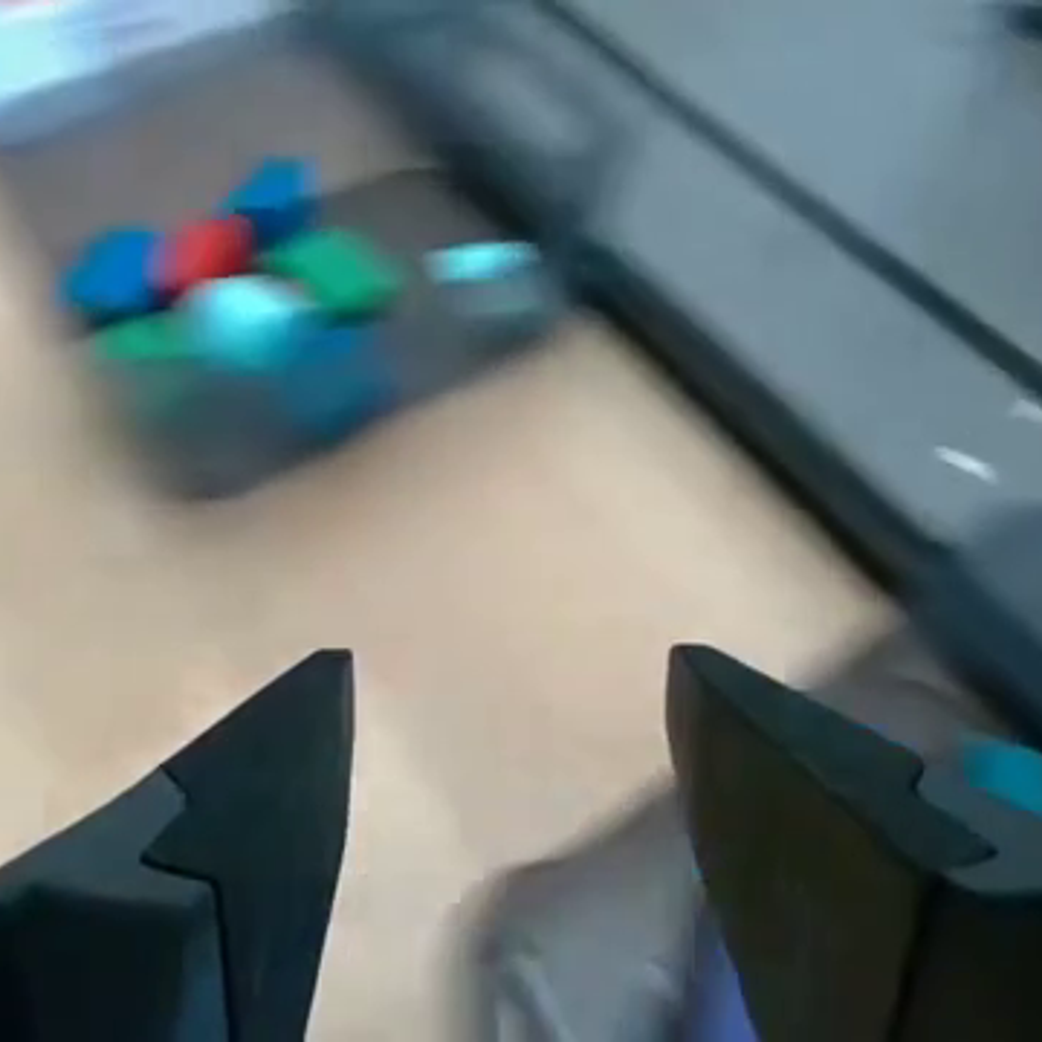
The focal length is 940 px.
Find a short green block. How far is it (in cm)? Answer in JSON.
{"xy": [340, 270], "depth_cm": 34.8}
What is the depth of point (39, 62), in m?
0.409
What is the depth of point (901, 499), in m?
0.311
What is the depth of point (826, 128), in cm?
51.3
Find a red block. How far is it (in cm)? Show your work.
Position in the image: (204, 256)
Edge pixels: (161, 269), (253, 235)
Span in pixels = √((253 - 161)² + (269 - 235)²) = 98 px
True span ≈ 3.7 cm
Depth = focal length · true span / span in pixels = 940 · 3.7 / 98 = 35.5 cm
